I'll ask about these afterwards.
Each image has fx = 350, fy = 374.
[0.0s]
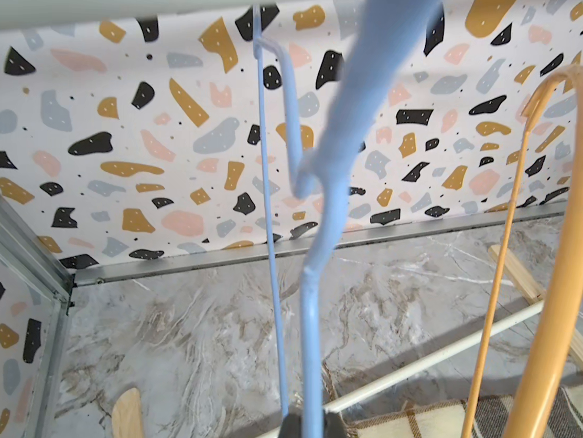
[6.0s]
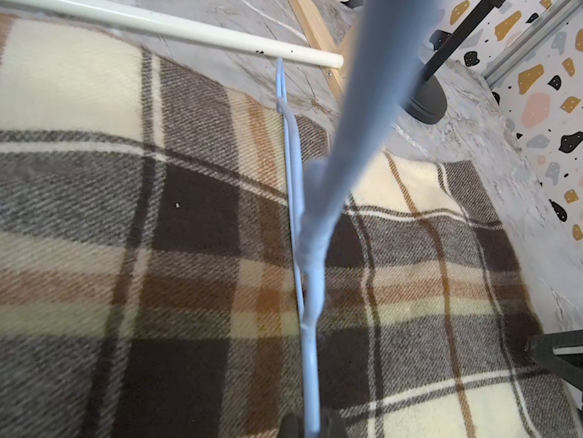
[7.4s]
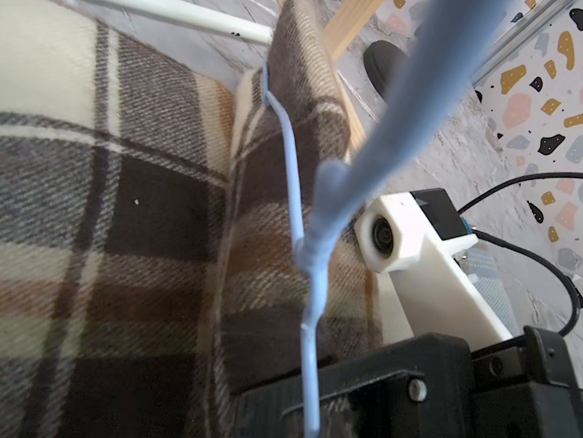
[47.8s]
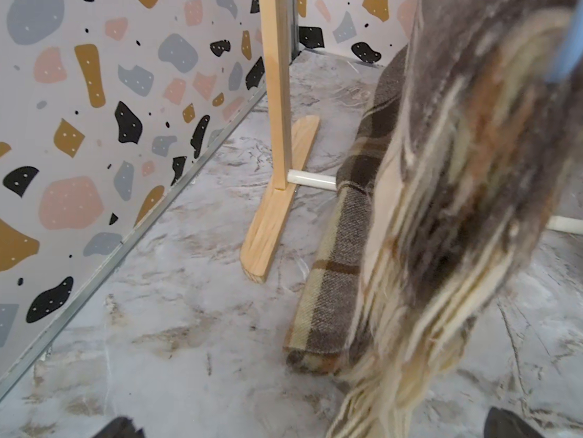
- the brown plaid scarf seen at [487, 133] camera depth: 7.9 cm
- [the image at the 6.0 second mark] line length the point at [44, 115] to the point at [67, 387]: 11.0 cm
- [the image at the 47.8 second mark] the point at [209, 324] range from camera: 29.2 cm
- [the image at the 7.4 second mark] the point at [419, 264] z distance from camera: 15.3 cm
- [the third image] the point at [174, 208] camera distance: 17.2 cm
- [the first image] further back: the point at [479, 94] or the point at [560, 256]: the point at [479, 94]
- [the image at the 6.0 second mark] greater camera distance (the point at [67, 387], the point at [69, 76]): the point at [69, 76]
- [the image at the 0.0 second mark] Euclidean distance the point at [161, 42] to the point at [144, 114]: 7.8 cm
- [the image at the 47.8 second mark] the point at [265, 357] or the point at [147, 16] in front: the point at [265, 357]
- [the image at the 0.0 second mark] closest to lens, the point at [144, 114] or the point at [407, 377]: the point at [144, 114]
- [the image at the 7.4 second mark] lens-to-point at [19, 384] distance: 11.8 cm
